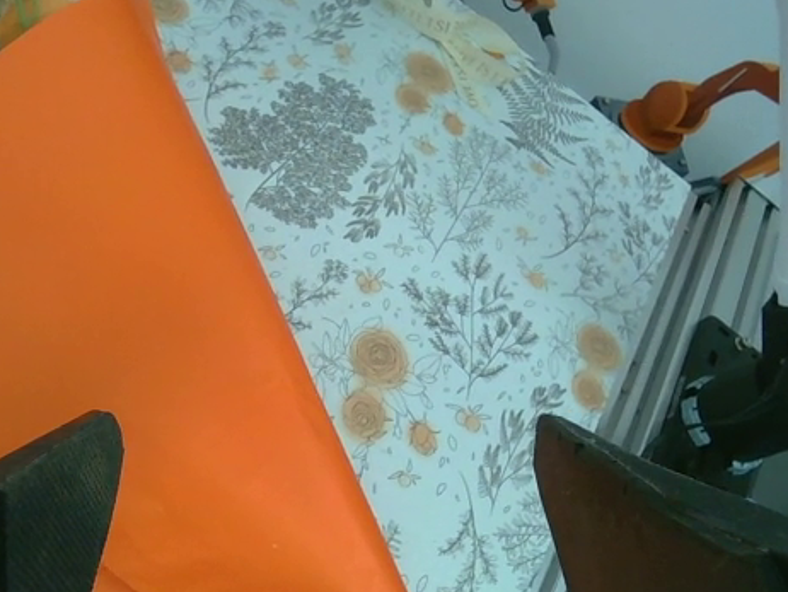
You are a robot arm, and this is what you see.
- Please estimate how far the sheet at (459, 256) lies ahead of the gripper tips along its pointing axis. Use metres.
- 0.274 m.
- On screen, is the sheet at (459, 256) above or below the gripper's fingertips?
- Above.
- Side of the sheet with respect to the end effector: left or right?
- Right.
